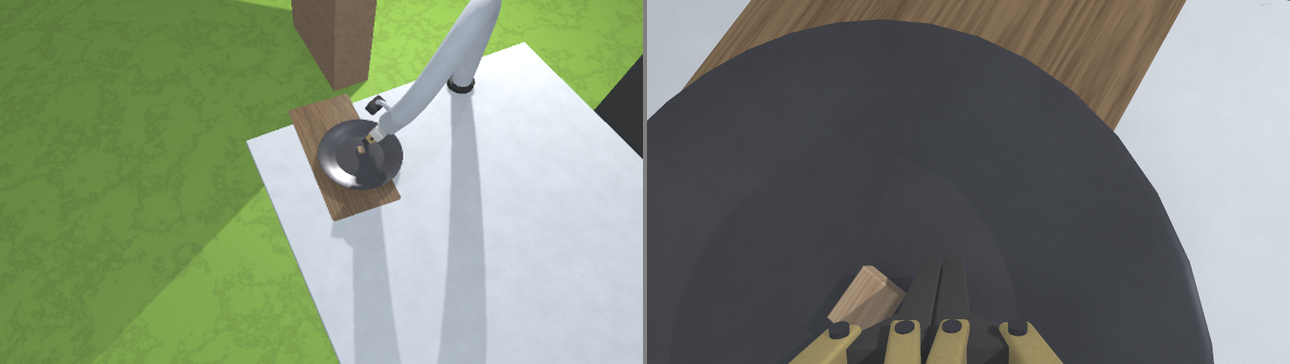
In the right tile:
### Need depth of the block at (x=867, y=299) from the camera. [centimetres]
12.4 centimetres.

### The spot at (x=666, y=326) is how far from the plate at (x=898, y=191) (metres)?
0.117 metres.

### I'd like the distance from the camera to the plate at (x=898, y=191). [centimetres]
14.3 centimetres.

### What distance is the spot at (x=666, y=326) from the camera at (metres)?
0.146 metres.

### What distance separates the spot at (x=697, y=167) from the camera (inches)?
6.1 inches.

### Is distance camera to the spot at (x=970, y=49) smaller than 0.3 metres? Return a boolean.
True

